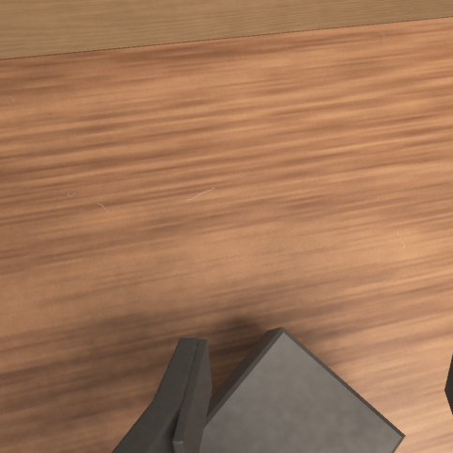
### Do you need to move left to be aligned with the point at x=90, y=317? Write 1 for yes and 0 for no.
1

### Estimate the distance from the fingertips to the point at x=46, y=85.
16.9 cm

### Does the cube at pixel x=292, y=407 lie on the left-hand or right-hand side of the gripper?
left

